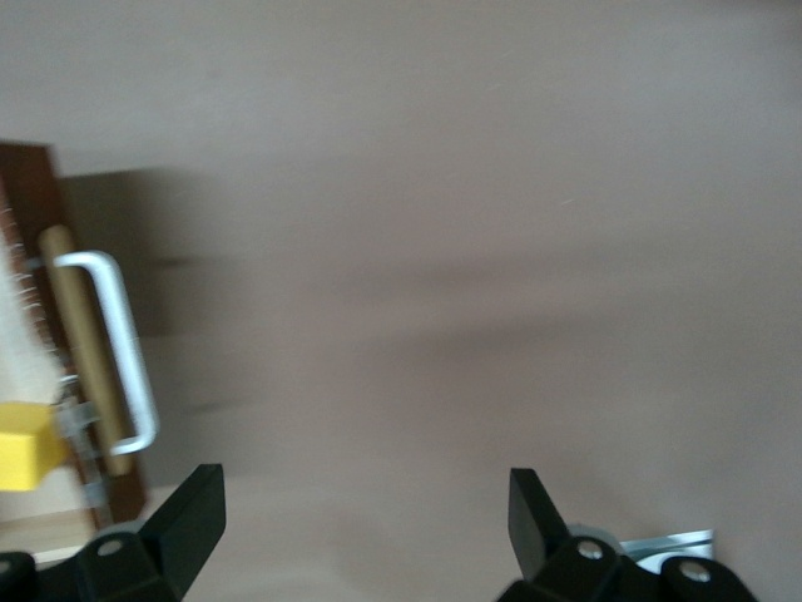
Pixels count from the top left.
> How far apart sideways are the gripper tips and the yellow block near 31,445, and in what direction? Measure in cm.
Around 27.2 cm left.
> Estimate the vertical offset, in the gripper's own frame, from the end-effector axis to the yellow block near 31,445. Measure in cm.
Go 7.3 cm down.
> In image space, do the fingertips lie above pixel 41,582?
Yes.
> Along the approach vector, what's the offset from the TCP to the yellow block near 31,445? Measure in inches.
The yellow block near 31,445: 7.9 in.
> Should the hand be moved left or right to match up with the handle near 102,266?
Left, judging by the image.
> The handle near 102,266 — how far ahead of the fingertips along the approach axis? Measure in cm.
That'd be 20.3 cm.
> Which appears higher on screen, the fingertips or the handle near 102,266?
In the frame, the handle near 102,266 appears higher than the fingertips.
